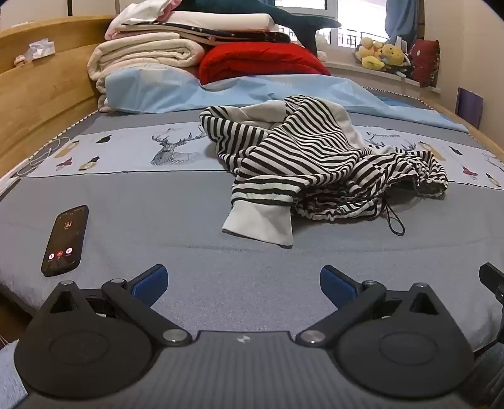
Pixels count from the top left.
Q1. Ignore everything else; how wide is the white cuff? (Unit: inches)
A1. 1.9 inches

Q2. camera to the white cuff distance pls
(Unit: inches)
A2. 12.1 inches

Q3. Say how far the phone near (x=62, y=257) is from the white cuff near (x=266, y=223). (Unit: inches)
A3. 12.6 inches

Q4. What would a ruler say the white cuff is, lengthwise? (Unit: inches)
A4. 3.6 inches

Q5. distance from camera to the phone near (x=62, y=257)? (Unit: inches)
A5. 10.8 inches

